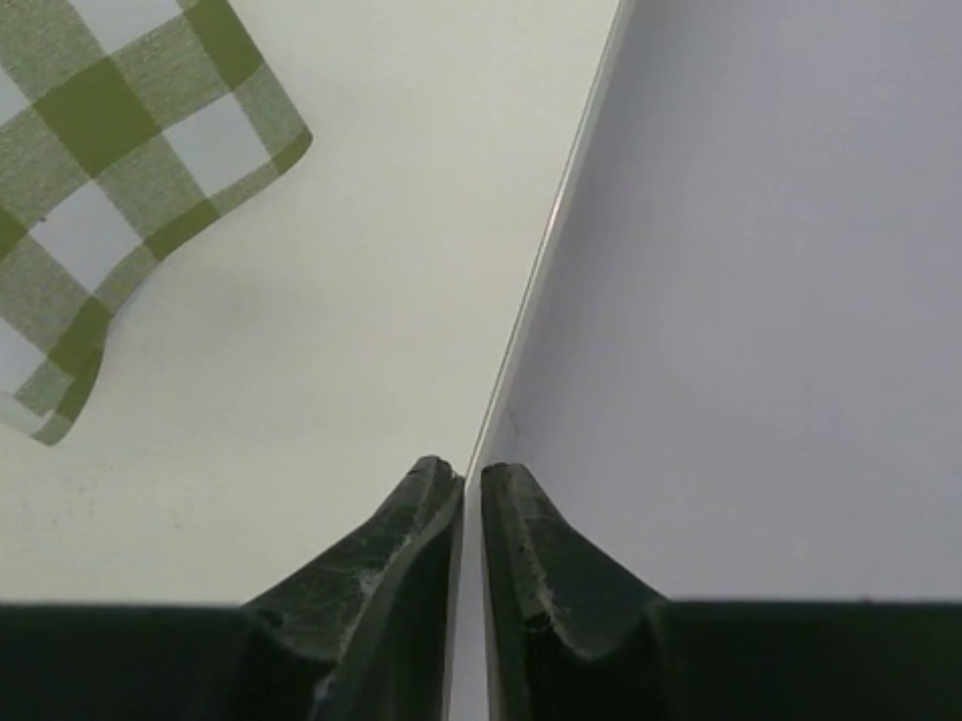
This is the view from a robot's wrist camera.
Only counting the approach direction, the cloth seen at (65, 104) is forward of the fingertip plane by 125 millimeters.
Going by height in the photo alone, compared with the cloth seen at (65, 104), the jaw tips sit lower.
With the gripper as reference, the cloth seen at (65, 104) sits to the left.
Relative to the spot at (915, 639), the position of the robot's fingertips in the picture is higher.
